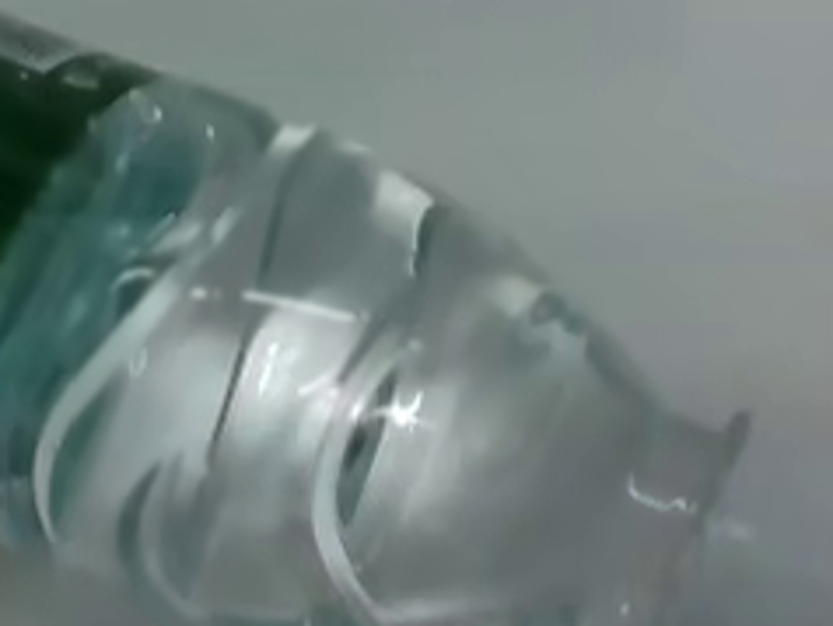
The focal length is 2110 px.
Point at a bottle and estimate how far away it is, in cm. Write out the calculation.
Position in the image: (106, 309)
Edges: (78, 567), (266, 115)
Size in pixels = √((266 - 78)² + (567 - 115)²) = 490 px
Actual size ≈ 5.6 cm
Depth = focal length × actual size / size in pixels = 2110 × 5.6 / 490 = 24.1 cm
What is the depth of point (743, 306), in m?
0.301
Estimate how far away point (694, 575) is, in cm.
22.0
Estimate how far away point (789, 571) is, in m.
0.217
